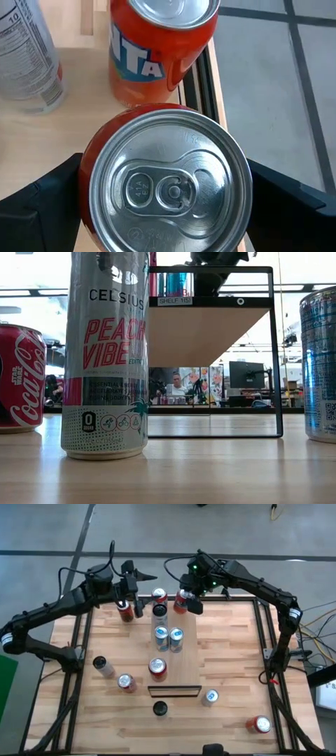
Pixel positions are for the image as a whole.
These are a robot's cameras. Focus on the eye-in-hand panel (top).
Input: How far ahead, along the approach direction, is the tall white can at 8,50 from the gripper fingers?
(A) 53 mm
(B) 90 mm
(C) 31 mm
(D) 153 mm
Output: C
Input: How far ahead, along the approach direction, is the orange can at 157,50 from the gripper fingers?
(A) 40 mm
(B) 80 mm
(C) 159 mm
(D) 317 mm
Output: A
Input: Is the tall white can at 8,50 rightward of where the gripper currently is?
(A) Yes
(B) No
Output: B
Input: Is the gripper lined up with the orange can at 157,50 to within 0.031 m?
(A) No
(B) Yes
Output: A
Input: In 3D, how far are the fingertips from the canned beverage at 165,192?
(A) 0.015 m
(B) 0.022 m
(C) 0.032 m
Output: C
